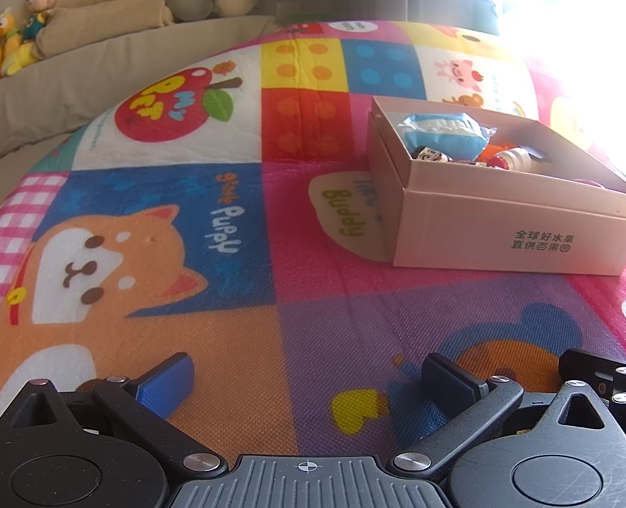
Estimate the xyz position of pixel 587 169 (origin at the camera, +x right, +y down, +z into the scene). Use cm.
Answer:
(24.3, -7.9, 24.1)

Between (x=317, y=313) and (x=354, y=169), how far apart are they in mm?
198

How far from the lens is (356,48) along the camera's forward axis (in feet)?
1.282

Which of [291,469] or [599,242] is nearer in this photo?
[291,469]

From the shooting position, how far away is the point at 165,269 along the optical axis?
212mm

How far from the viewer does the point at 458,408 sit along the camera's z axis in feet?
0.333

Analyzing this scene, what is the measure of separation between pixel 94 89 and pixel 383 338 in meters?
1.095

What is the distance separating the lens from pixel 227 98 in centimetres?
34.5

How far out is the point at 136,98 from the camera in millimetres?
345

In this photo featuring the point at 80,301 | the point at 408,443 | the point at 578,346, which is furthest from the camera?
the point at 80,301

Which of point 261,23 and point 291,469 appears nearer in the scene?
point 291,469

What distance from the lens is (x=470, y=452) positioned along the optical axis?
0.059 m

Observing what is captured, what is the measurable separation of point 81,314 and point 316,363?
5.49 inches

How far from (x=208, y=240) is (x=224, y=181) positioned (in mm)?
93

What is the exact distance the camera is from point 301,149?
35.3 cm

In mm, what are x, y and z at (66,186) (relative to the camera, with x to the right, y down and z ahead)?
(-234, -67, 277)

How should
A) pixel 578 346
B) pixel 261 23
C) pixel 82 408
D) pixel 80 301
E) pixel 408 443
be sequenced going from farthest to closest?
pixel 261 23 > pixel 80 301 > pixel 578 346 > pixel 408 443 > pixel 82 408

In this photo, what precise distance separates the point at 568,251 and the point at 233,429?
226mm

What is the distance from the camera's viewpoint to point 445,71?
1.309 feet

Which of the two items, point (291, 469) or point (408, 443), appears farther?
point (408, 443)

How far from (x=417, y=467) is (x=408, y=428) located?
0.076 metres

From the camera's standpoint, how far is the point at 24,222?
0.232 metres

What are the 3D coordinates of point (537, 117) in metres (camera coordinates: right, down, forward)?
(0.331, -0.206, 0.423)
